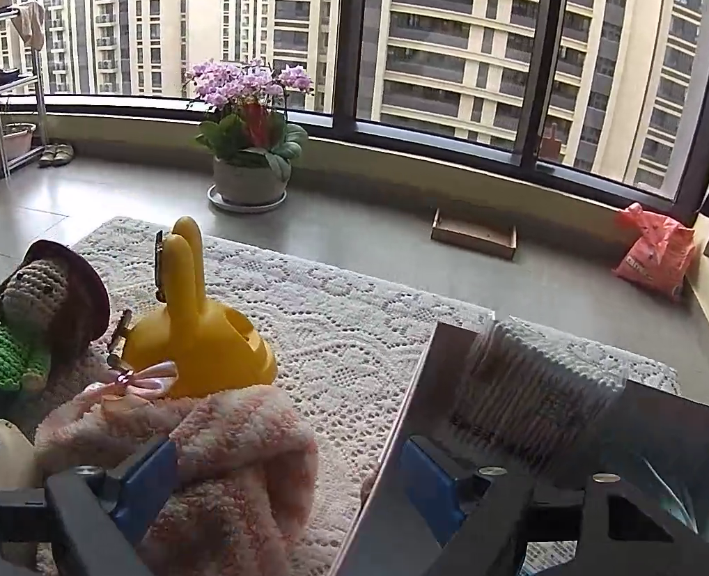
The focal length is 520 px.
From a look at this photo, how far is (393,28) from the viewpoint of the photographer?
167.8cm

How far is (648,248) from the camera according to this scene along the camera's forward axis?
5.221ft

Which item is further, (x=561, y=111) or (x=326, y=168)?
(x=326, y=168)

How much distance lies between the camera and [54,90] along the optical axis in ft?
6.901

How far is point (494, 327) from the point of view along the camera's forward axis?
0.247m

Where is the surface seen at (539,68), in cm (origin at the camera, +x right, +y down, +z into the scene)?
(64.5, -74.4, 158.3)

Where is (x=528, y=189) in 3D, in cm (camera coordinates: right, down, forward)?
(61.9, -35.0, 174.2)

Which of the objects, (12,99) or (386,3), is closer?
(386,3)

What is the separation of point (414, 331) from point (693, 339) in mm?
1484

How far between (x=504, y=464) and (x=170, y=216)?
1610 millimetres

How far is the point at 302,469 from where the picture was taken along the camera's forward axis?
21.8cm

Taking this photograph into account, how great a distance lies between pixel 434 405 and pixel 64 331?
0.218 m

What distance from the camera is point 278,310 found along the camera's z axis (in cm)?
37.1

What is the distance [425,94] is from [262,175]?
0.665 metres

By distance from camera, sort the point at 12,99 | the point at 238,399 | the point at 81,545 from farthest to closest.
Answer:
the point at 12,99
the point at 238,399
the point at 81,545

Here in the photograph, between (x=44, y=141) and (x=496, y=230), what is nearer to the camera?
(x=496, y=230)

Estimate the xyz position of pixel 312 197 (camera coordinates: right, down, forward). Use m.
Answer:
(-0.148, -0.327, 1.855)

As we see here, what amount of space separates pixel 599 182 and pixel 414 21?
33.87 inches

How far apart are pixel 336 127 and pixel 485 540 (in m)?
1.924

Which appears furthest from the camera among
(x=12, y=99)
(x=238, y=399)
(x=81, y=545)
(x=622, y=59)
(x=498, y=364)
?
(x=12, y=99)

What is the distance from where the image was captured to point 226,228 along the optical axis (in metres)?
1.622

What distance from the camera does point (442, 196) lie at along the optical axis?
183.8cm

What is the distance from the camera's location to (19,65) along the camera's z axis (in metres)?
1.907
